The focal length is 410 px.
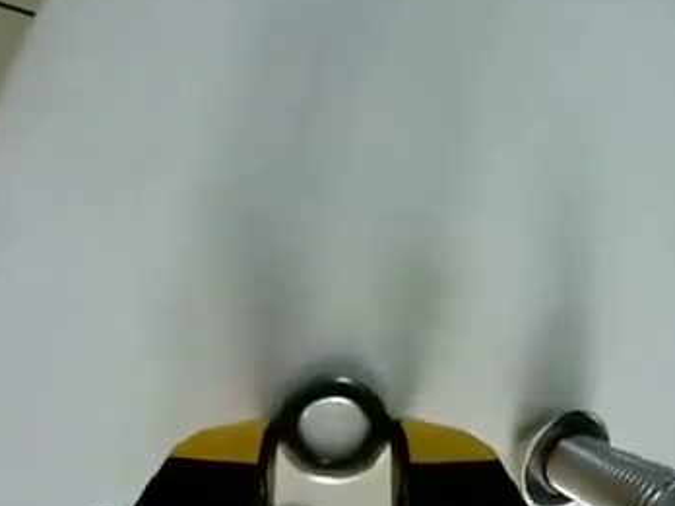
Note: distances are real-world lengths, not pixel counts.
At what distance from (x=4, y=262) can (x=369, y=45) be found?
17.8 cm

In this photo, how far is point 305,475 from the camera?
0.123 m

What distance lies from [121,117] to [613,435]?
0.236m

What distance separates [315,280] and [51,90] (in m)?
0.151

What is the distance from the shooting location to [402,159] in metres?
0.141

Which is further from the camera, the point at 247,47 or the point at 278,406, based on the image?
the point at 247,47

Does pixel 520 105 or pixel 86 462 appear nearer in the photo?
pixel 86 462

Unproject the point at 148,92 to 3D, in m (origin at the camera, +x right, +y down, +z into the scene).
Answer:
(-0.076, -0.065, 0.145)

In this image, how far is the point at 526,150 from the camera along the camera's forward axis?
14.3cm

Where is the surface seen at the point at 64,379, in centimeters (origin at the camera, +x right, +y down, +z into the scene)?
(-10.2, 4.9, 12.6)

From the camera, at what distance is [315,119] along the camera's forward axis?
14.3 centimetres

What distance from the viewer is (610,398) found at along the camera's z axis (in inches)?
5.03

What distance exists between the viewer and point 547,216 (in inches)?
5.47

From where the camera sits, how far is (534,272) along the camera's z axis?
0.444 feet

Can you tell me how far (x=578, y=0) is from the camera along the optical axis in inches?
6.27

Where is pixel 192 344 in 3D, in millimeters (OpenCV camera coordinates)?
(-48, 31, 129)

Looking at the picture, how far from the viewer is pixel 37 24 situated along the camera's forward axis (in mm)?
153

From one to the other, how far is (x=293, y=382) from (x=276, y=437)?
0.021 meters

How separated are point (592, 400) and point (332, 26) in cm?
18.0

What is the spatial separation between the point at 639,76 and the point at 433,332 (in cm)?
16.9
